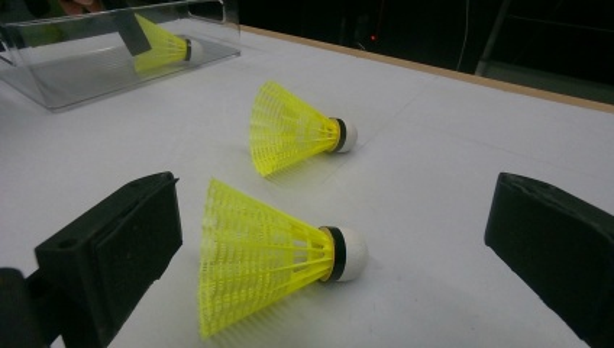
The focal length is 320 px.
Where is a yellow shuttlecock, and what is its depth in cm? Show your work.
Position in the image: (294, 134)
Edge pixels: (277, 170), (311, 108)
Span in the image = sqrt((311 - 277)**2 + (170 - 108)**2) = 71 px
True span ~ 5.0 cm
Depth = focal length * true span / span in the image = 320 * 5.0 / 71 = 22.5 cm
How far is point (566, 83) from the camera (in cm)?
134.5
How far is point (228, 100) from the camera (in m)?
0.33
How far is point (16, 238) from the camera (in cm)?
17.4
